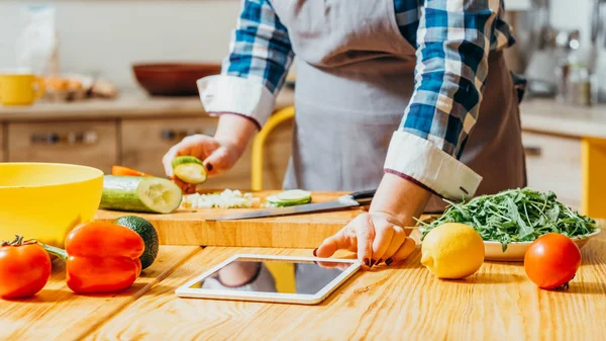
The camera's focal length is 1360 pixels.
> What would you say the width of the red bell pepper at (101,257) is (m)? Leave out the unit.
0.08
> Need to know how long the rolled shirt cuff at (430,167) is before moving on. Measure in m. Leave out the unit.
0.13
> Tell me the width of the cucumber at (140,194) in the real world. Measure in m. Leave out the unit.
0.05
